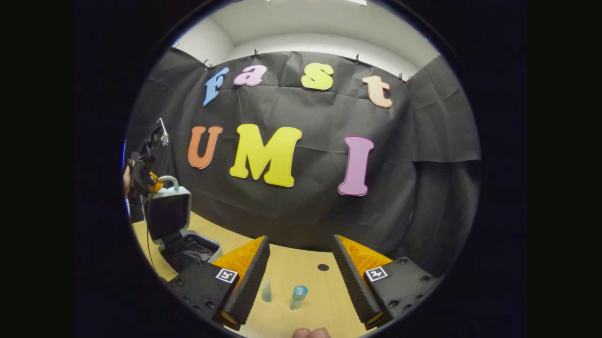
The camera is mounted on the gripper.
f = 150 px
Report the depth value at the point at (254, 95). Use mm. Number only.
670
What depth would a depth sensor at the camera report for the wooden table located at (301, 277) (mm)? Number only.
532
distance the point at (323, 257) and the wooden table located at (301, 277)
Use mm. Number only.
224
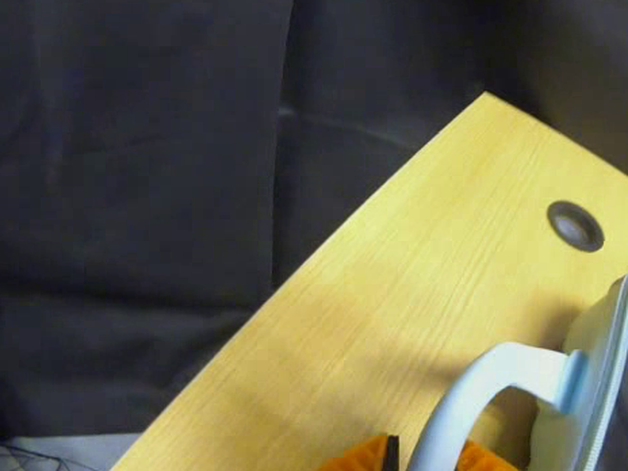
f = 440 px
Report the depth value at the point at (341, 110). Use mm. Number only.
491
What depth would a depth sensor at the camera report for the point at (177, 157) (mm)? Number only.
486
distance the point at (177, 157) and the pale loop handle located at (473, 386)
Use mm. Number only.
449
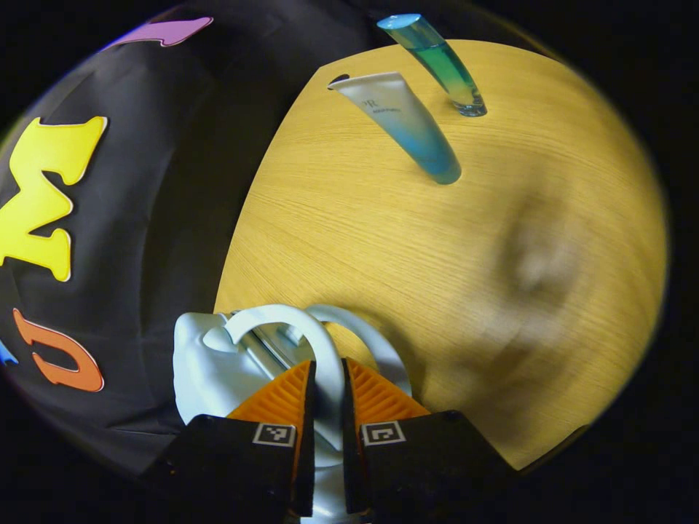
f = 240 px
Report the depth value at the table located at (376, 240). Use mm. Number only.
232
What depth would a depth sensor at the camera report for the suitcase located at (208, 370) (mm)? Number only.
112
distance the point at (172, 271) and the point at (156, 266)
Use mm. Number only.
36
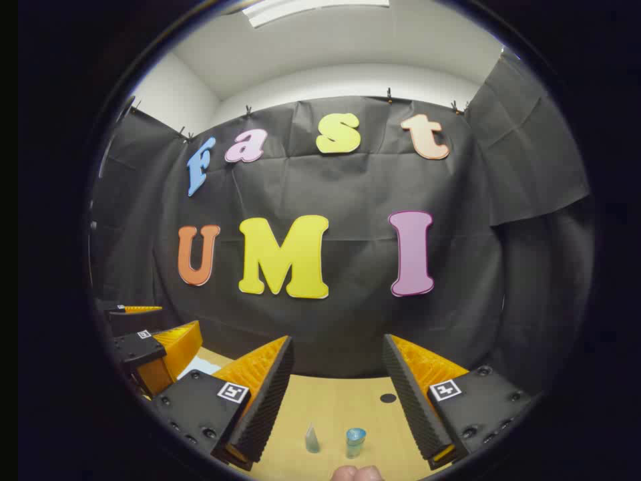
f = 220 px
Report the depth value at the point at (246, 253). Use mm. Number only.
749
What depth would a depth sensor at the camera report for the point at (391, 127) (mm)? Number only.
742
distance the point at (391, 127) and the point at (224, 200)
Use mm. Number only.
729
